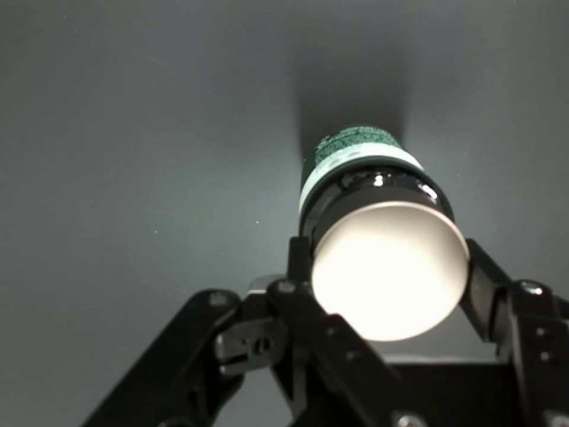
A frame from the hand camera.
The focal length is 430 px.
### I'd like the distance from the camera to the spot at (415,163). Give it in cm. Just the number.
18

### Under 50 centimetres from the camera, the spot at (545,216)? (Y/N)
Y

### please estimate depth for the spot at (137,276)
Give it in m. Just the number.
0.32

